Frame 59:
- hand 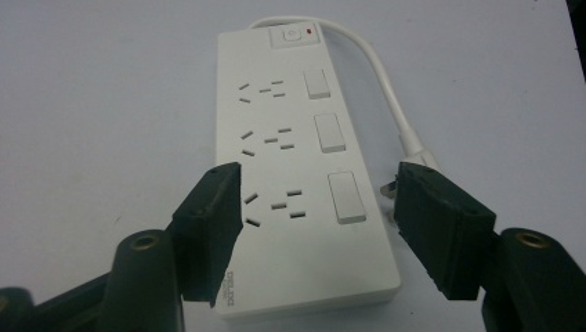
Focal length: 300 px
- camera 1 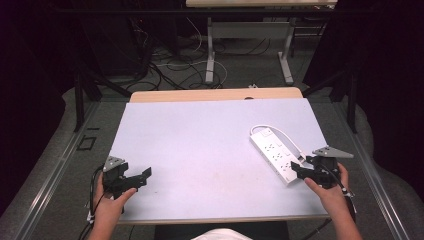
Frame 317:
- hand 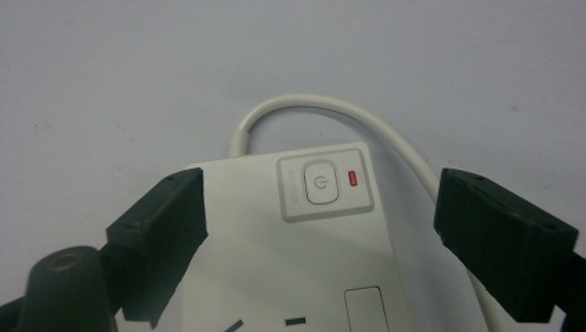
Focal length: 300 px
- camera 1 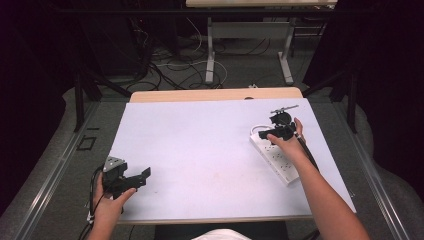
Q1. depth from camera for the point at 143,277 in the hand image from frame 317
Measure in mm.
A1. 66 millimeters or so.

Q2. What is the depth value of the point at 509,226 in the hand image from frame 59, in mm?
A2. The depth is 171 millimeters.

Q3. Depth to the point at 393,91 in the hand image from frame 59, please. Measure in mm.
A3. The camera is 189 millimeters from the point at 393,91 in the hand image from frame 59.

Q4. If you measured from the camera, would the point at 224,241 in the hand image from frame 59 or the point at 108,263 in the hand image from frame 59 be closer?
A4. The point at 224,241 in the hand image from frame 59 is the nearer one.

